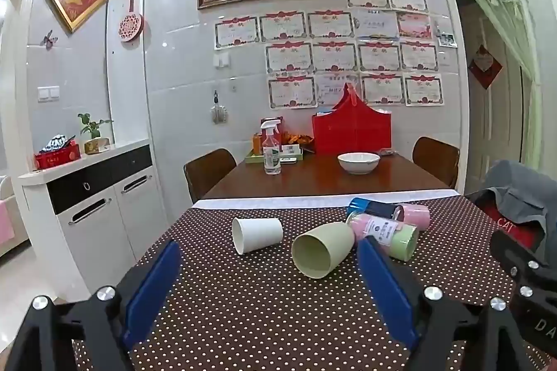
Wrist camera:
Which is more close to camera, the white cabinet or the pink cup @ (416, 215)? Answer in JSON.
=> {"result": "pink cup"}
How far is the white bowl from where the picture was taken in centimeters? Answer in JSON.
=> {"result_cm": 88.7}
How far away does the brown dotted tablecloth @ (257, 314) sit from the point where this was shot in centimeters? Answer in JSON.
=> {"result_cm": 32.9}
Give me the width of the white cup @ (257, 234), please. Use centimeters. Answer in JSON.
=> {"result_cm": 6.1}
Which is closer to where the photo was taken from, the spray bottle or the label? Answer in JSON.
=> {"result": "label"}
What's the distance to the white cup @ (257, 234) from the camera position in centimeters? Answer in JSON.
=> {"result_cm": 47.8}
